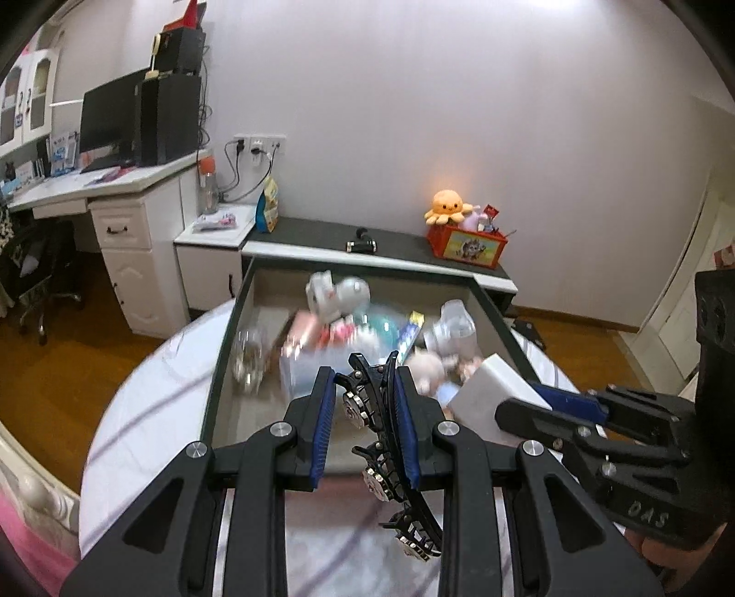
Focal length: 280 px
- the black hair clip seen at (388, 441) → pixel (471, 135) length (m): 1.37
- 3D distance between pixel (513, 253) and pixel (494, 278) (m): 0.43
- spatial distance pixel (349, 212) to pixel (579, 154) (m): 1.36
